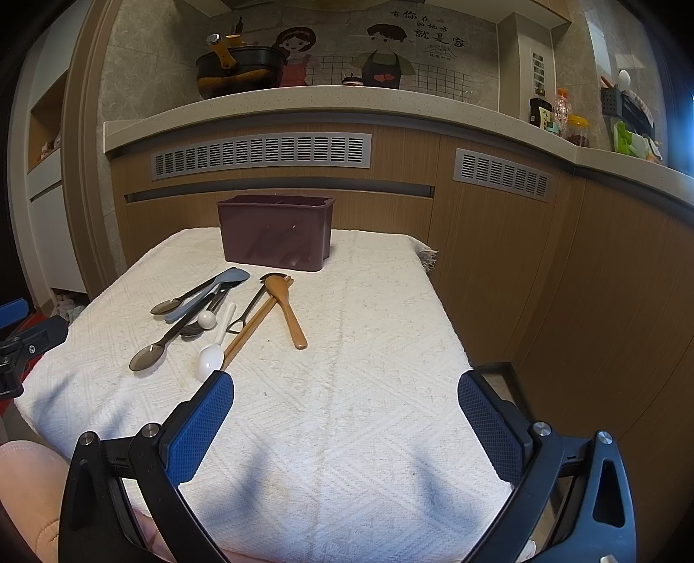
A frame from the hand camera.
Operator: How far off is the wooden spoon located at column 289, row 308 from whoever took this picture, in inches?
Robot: 12.3
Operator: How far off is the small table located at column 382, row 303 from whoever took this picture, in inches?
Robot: 13.6
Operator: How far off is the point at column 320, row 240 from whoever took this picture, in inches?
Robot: 15.5
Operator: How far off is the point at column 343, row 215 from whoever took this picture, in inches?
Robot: 23.6
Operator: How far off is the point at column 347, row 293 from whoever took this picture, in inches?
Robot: 14.3
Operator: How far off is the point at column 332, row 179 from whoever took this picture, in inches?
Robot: 22.2
